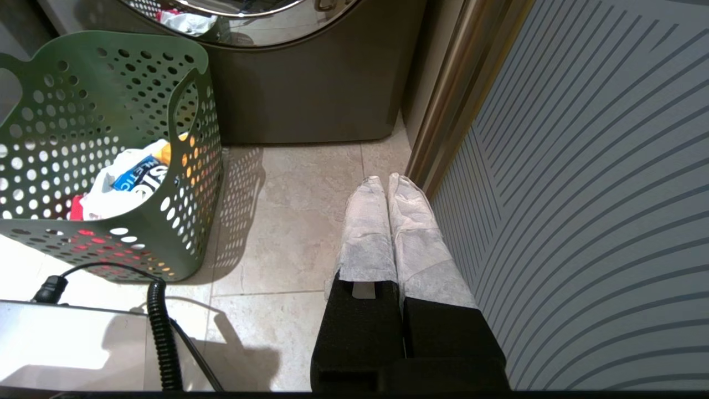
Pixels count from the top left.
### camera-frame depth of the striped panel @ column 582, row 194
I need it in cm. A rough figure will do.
roughly 24 centimetres

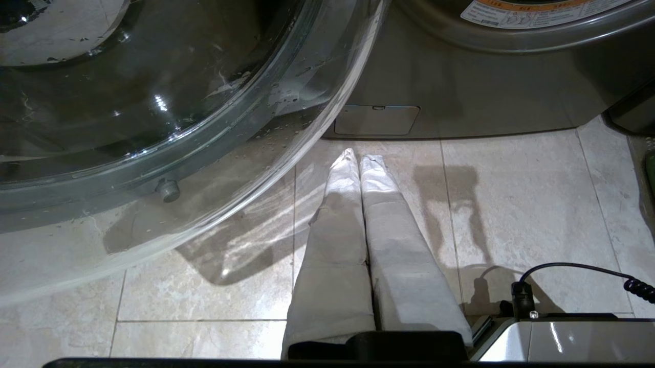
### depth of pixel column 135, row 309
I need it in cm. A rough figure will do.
roughly 64 centimetres

